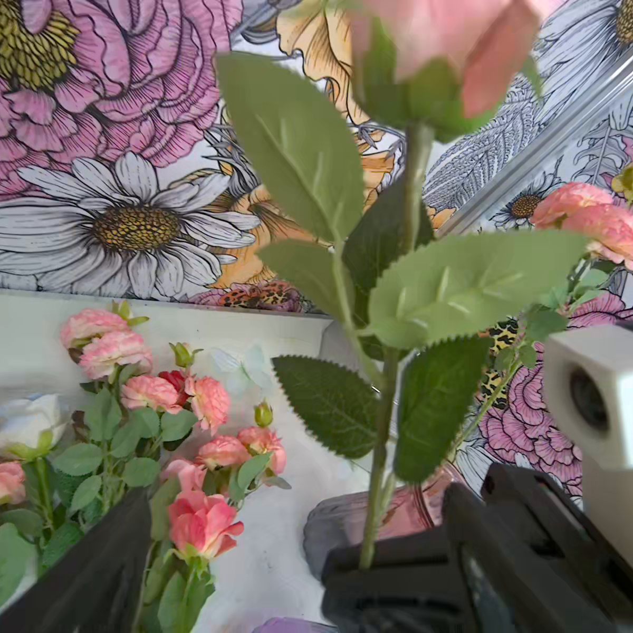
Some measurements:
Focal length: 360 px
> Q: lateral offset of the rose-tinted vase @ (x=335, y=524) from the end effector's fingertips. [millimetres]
Right 44 millimetres
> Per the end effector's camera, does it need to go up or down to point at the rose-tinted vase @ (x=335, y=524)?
Down
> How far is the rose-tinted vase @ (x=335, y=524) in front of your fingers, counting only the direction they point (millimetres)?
231 millimetres
